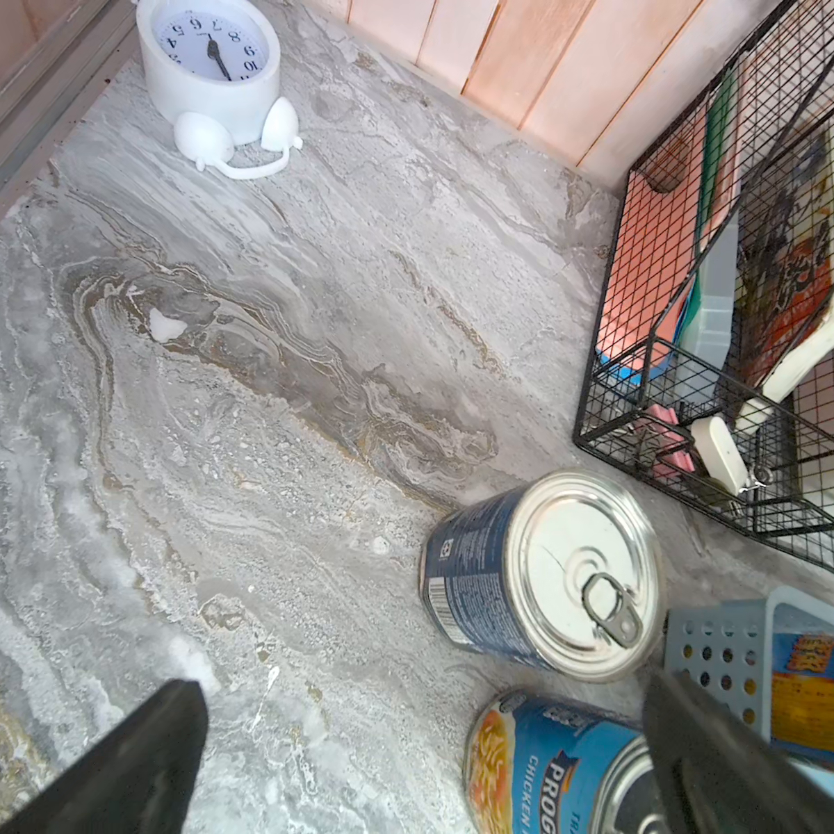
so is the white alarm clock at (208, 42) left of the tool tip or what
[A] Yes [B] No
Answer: [A]
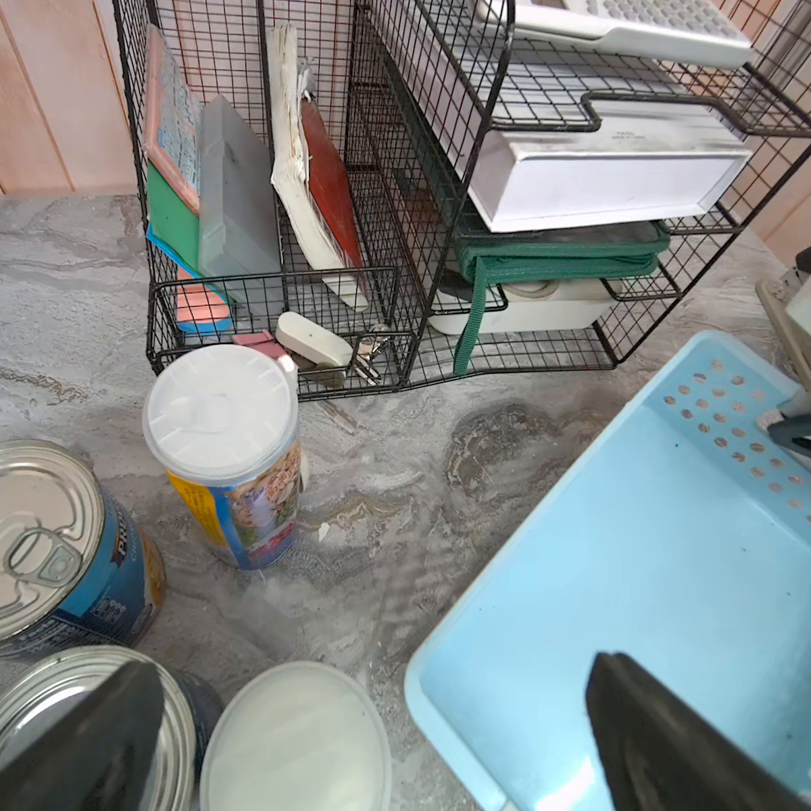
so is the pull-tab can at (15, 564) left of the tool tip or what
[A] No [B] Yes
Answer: [B]
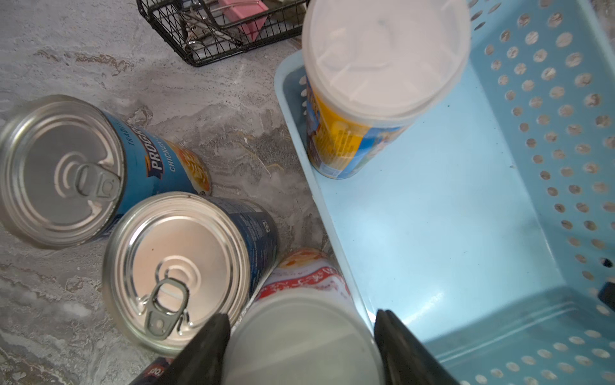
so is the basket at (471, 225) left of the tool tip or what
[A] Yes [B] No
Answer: [B]
